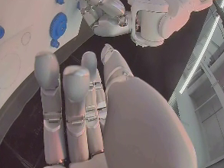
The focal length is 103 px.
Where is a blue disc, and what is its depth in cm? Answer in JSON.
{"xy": [58, 28], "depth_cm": 21.5}
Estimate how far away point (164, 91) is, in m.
1.335
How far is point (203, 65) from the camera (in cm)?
218.1
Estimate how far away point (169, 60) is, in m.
1.187
